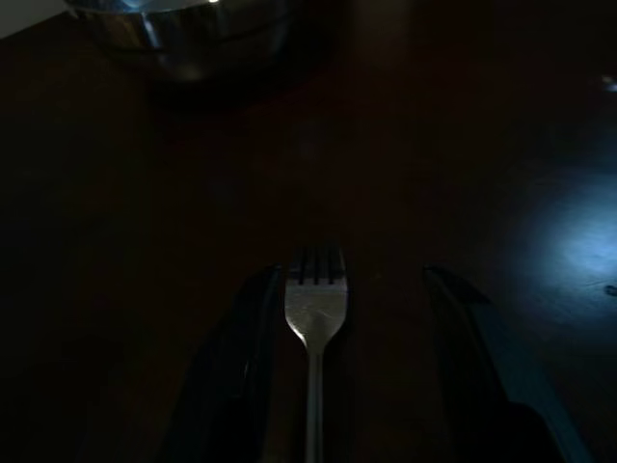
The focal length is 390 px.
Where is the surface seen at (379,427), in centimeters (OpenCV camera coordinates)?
(2.2, 6.5, 12.3)

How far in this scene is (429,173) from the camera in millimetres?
209

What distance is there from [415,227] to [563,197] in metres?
0.074

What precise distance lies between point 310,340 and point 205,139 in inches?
6.51

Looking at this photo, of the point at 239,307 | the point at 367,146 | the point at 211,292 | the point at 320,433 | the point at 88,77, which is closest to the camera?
the point at 239,307

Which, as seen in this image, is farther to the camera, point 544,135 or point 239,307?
point 544,135

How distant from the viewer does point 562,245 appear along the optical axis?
0.548 ft

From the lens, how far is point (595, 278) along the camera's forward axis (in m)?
0.154

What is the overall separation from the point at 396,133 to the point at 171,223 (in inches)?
5.58

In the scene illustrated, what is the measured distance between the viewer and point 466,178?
0.203 metres

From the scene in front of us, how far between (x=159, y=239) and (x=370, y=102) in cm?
16.5

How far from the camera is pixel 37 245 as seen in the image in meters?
0.199

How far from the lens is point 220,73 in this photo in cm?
26.1

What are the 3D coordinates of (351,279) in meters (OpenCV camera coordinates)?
(0.018, 0.023, 0.166)

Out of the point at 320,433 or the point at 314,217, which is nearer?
the point at 320,433

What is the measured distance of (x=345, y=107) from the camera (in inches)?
10.46

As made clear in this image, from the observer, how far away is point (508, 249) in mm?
169

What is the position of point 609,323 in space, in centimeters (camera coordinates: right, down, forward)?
(11.0, 3.6, 14.1)

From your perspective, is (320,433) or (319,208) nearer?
(320,433)

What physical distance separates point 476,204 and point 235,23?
17.3cm

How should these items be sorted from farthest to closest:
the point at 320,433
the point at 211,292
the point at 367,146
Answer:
1. the point at 367,146
2. the point at 211,292
3. the point at 320,433

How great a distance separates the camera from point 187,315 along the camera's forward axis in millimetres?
162

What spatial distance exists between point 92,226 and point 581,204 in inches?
9.65
